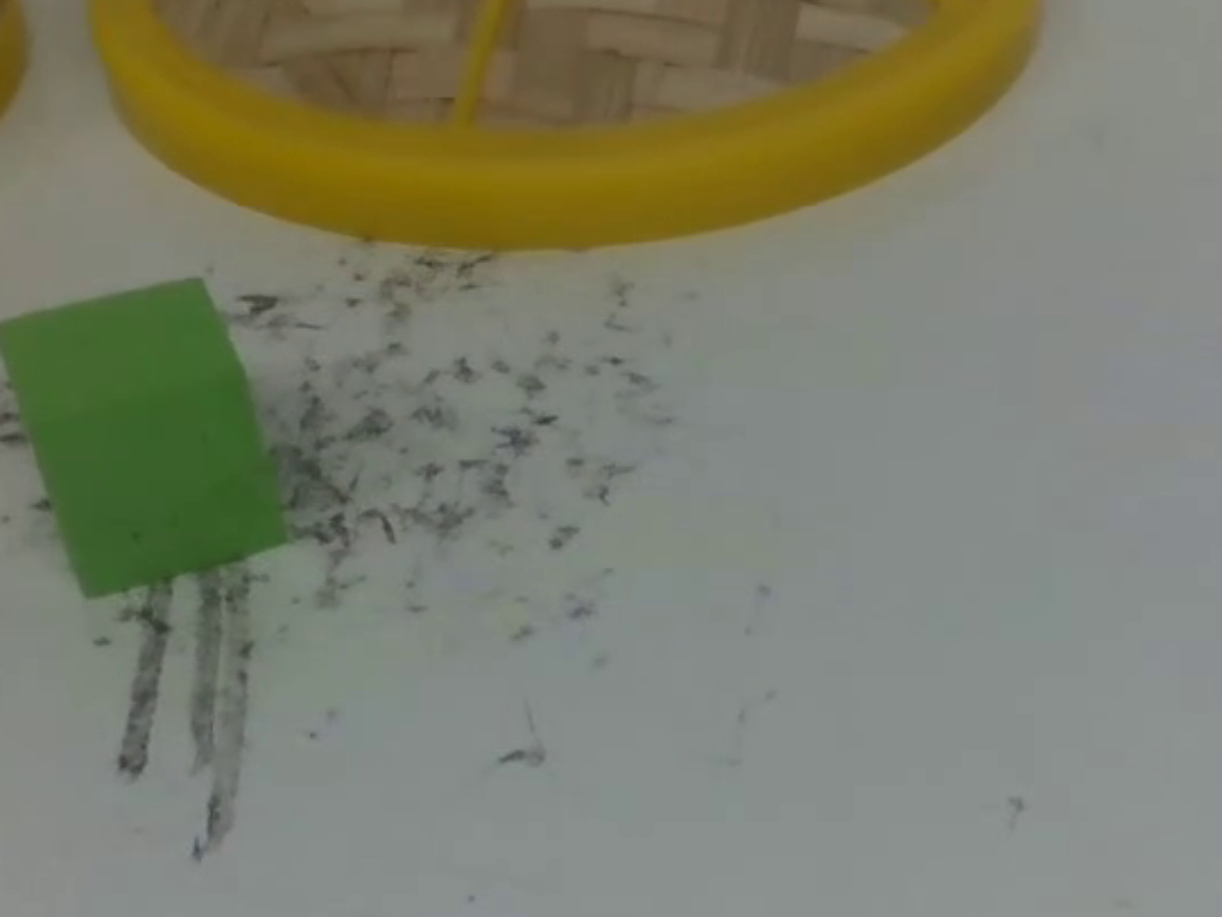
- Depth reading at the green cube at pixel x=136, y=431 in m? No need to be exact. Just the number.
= 0.32
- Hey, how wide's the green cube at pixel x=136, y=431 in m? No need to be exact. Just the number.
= 0.04
